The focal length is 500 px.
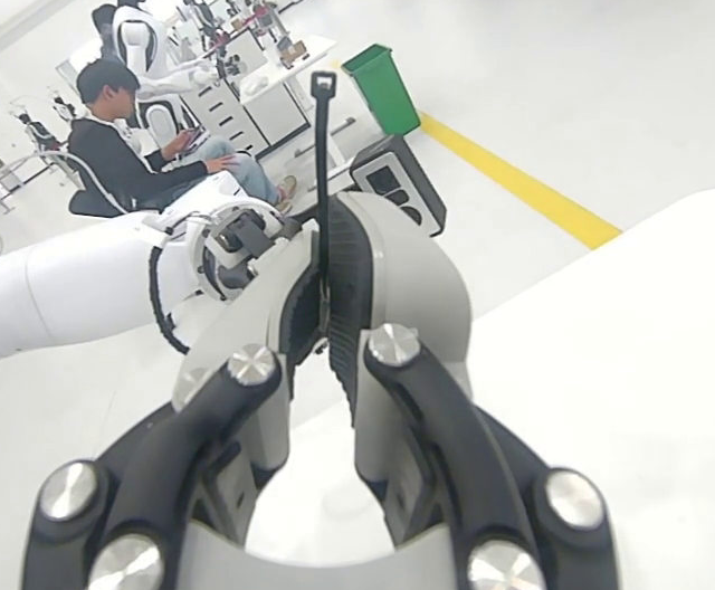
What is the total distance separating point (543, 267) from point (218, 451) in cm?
153.6

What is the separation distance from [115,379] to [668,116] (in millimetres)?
2504

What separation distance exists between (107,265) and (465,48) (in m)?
3.339

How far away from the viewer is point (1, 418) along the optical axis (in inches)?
102.80

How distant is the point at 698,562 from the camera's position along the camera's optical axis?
0.322m

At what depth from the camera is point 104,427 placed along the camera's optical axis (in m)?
2.084

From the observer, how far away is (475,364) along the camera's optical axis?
494mm

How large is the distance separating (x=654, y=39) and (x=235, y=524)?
8.746ft

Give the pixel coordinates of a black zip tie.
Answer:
[324,154]

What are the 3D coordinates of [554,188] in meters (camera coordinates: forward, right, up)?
(1.732, 0.674, 0.383)

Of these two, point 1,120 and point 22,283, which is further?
point 1,120

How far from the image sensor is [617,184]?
1.598 metres

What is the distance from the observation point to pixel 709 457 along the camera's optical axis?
356 millimetres

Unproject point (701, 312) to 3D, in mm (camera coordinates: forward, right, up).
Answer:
(427, 274, -9)

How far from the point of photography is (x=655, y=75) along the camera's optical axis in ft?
6.291

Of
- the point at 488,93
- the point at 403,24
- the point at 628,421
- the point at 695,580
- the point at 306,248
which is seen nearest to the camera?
the point at 306,248

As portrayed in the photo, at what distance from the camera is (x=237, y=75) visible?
279.1cm
